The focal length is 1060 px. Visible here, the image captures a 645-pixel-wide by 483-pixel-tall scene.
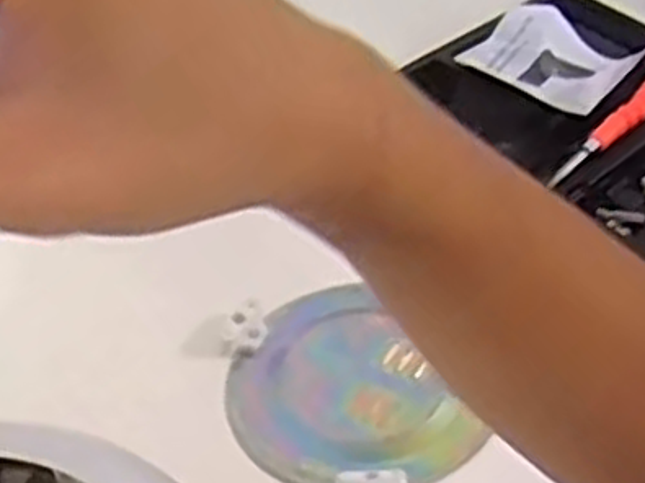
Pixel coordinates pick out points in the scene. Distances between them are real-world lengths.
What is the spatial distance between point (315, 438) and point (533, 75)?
342mm

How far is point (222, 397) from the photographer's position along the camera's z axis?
60.9cm

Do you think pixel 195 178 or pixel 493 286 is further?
pixel 493 286

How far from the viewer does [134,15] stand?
0.205 meters

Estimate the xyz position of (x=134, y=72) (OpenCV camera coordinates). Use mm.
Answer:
(-35, -32, 210)

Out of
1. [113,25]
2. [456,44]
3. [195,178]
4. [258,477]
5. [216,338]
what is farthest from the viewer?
[456,44]

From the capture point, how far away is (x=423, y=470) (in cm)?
55.1

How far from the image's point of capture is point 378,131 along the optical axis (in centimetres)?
25.8

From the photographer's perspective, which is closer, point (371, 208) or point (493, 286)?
point (371, 208)

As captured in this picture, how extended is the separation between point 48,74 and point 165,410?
1.392 feet

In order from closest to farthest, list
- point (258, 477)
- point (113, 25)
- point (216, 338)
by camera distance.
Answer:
point (113, 25), point (258, 477), point (216, 338)

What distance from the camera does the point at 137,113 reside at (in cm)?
21.4

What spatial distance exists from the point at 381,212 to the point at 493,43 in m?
0.555

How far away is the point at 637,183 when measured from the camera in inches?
27.20

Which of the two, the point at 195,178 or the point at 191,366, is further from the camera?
the point at 191,366

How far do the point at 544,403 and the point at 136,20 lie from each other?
0.622ft

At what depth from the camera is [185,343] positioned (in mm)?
628

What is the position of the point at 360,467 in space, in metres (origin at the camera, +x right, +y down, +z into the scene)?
(0.020, 0.121, 0.564)

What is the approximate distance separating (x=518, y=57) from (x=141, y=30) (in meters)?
0.605

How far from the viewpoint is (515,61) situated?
0.776 m

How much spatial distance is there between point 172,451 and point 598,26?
461mm

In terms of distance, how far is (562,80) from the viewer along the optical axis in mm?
780

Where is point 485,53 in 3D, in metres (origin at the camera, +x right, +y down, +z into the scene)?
(0.121, -0.138, 0.784)
